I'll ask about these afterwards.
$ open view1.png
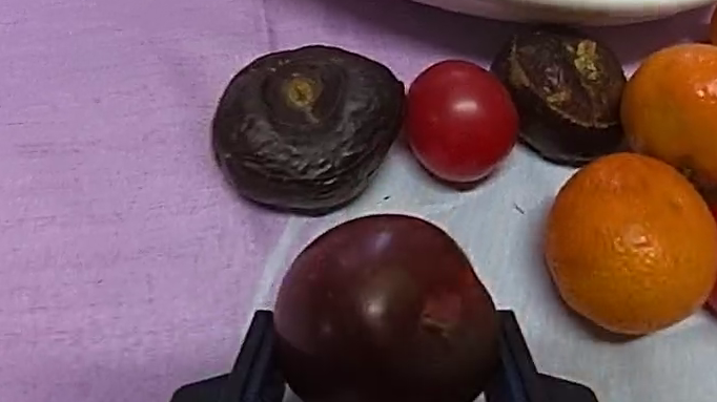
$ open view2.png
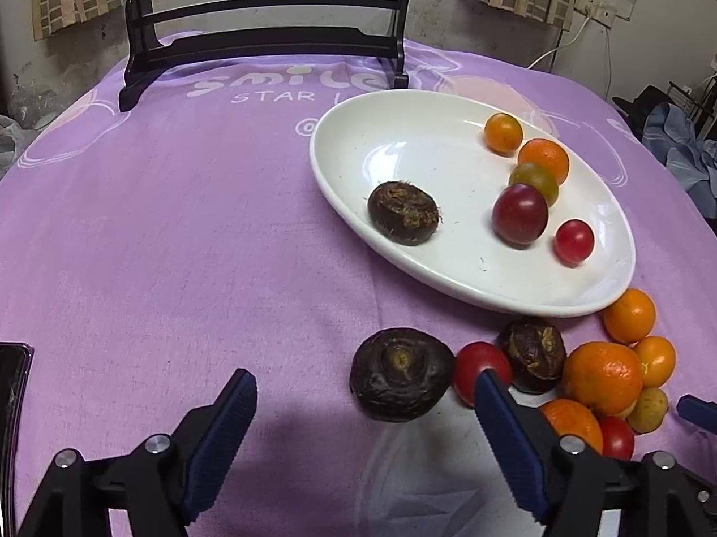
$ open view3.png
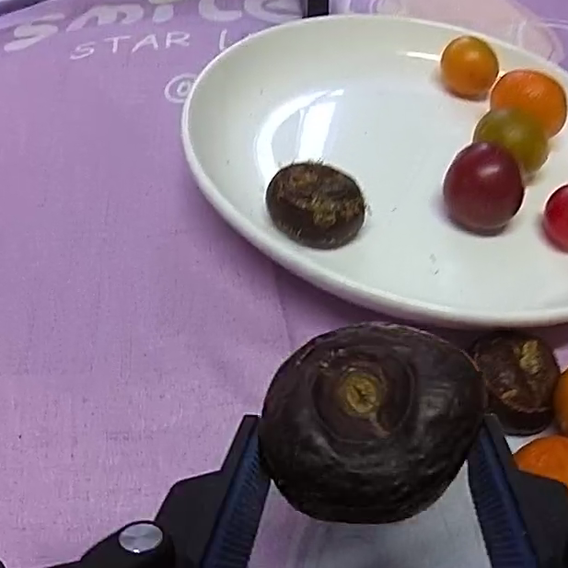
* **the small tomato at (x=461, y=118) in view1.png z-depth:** 15.6 centimeters.
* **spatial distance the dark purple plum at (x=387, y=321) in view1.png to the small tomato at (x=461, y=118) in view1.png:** 7.3 centimeters.
